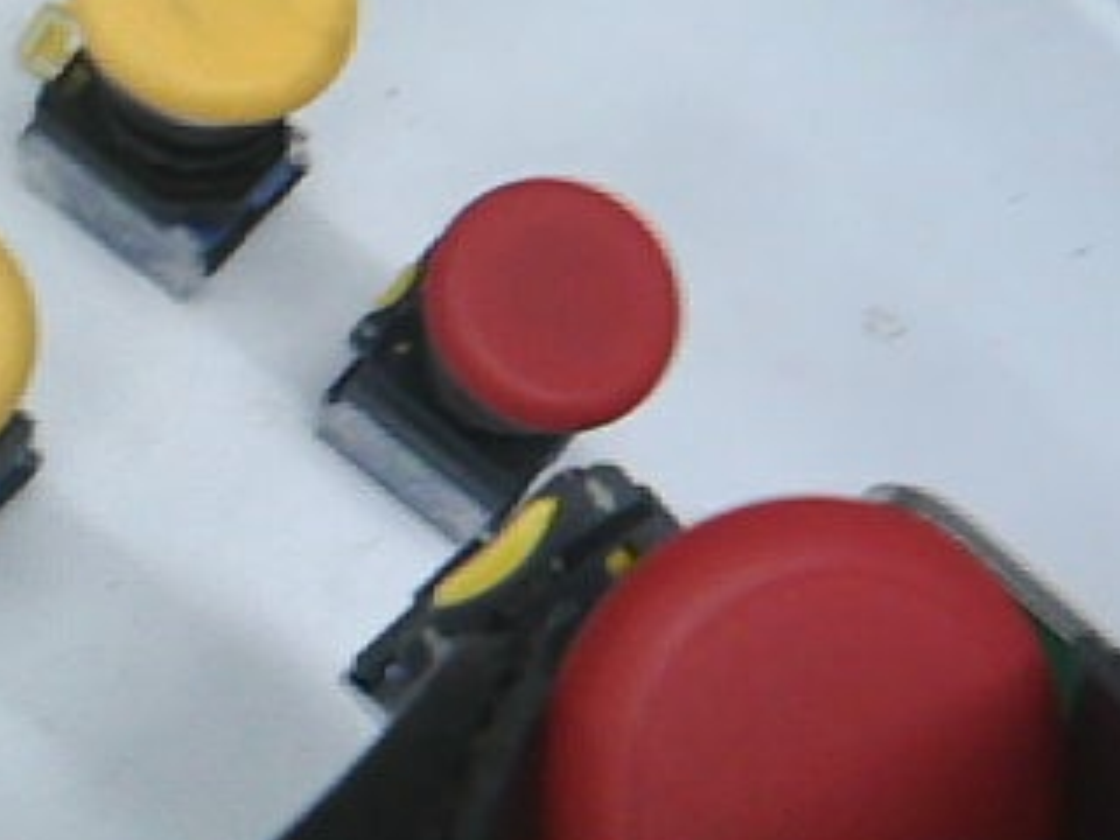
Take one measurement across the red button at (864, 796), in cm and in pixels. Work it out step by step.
Physical span ≈ 3.5 cm
Endpoints: (544, 796), (1058, 796)
Span in pixels = 1058 - 544 = 514 px
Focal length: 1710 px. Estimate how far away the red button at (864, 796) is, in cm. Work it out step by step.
Depth = focal length * physical span / span in pixels = 1710 * 3.5 / 514 = 11.6 cm
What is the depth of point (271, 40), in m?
0.239
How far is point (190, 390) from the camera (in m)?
0.295
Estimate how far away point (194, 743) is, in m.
0.279
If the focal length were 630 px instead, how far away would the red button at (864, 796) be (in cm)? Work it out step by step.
Depth = focal length * physical span / span in pixels = 630 * 3.5 / 514 = 4.3 cm
